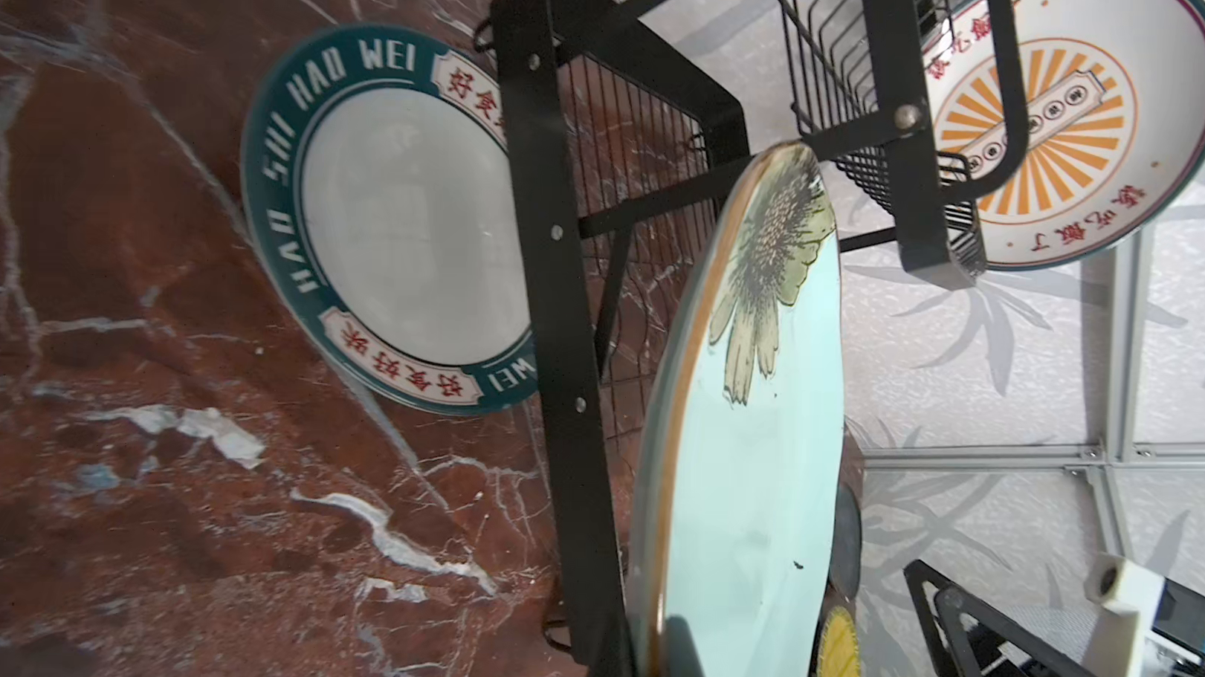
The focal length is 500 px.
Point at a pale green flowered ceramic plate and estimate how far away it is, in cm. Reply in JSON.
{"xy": [739, 468], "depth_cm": 15.3}
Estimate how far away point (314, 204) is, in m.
0.236
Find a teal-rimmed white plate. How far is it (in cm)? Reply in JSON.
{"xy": [377, 192], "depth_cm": 26.5}
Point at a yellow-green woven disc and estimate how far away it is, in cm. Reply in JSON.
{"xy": [838, 661], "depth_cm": 72.3}
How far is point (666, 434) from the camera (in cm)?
8.8
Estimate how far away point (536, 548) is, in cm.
33.1
